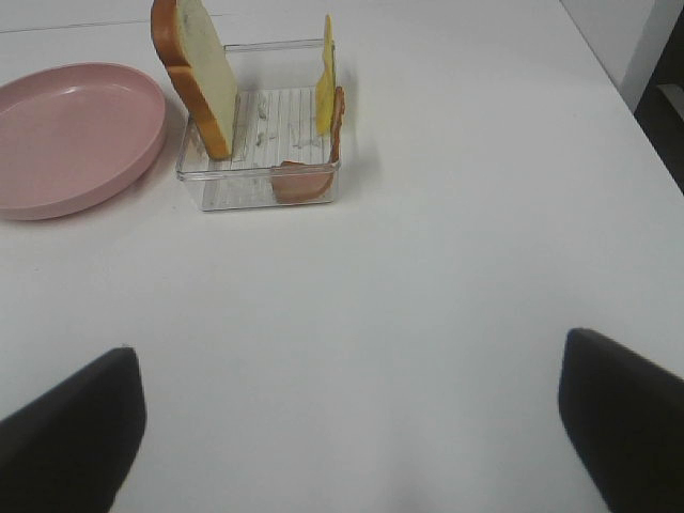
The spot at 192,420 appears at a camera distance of 13.5 inches.
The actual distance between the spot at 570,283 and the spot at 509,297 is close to 1.8 inches.
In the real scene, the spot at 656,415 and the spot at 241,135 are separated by 18.8 inches, point to point.
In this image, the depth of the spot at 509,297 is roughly 15.2 inches.
